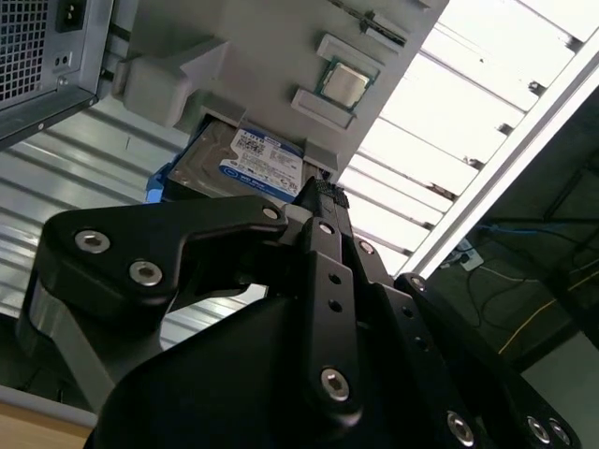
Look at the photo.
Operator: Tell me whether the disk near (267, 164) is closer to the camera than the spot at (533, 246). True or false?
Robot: True
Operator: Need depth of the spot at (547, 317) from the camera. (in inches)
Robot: 62.4 in
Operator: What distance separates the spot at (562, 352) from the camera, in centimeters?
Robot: 162.2 cm
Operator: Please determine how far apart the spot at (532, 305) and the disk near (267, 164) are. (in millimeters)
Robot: 1656 mm
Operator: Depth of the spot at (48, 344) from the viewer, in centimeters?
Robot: 7.7 cm
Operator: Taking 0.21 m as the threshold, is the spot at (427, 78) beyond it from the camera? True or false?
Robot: True
